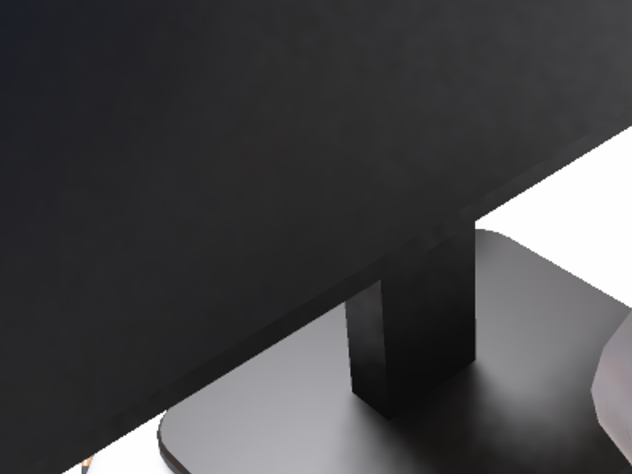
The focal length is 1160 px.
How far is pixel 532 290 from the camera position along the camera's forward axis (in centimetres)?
58.4

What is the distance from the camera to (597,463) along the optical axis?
19.40 inches

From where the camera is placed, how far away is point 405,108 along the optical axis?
422 millimetres

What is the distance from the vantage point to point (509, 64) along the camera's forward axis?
45.1 centimetres

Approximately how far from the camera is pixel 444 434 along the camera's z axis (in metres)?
0.513
